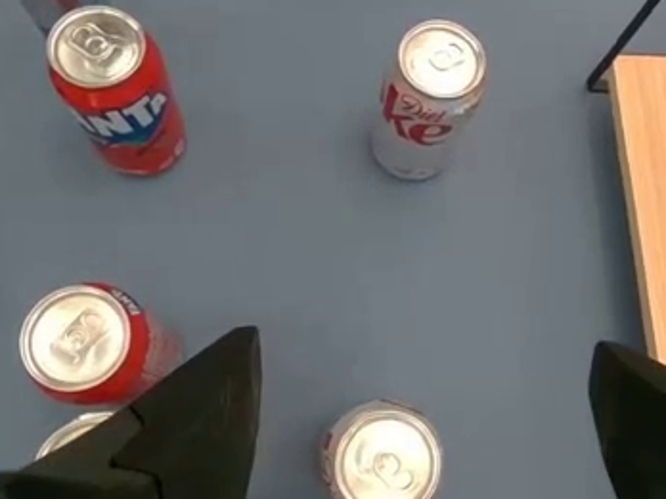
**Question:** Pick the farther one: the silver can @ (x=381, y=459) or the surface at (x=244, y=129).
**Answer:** The surface at (x=244, y=129)

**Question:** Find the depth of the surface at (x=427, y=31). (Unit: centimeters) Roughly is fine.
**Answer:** 39 centimeters

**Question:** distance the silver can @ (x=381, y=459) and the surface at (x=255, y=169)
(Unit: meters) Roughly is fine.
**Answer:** 0.26 meters

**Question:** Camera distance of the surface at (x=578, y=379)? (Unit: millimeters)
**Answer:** 455 millimeters

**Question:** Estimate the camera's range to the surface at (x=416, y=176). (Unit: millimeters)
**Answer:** 477 millimeters

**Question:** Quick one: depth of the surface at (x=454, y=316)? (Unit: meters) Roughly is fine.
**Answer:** 0.46 meters

